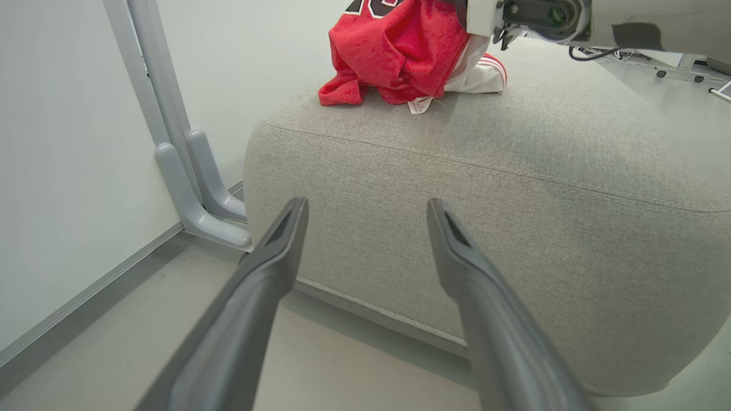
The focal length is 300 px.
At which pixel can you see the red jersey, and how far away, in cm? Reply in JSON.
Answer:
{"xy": [394, 48], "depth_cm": 28.7}

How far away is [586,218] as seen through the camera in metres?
0.241

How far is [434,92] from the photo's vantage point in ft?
0.938

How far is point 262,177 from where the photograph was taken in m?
0.355

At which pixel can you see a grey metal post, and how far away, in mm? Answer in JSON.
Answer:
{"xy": [171, 134], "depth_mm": 500}

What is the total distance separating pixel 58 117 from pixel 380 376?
0.537 meters

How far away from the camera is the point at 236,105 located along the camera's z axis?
0.614m

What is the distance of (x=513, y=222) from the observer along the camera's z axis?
25.7cm

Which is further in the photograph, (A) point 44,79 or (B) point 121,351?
(B) point 121,351

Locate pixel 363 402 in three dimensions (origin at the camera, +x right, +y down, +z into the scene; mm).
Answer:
(-2, 256, 391)

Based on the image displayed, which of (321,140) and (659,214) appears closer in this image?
(659,214)

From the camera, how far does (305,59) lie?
797 mm

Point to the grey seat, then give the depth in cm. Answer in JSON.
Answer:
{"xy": [486, 183], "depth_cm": 26.4}

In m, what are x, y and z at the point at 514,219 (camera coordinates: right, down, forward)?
(0.127, 0.012, 0.257)

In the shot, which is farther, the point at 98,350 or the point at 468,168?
the point at 98,350

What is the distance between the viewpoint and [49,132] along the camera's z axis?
13.24 inches

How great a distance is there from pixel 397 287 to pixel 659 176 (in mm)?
254

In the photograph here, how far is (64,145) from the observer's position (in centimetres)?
35.4

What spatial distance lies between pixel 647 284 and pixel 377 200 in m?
0.232

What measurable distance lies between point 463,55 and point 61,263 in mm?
571
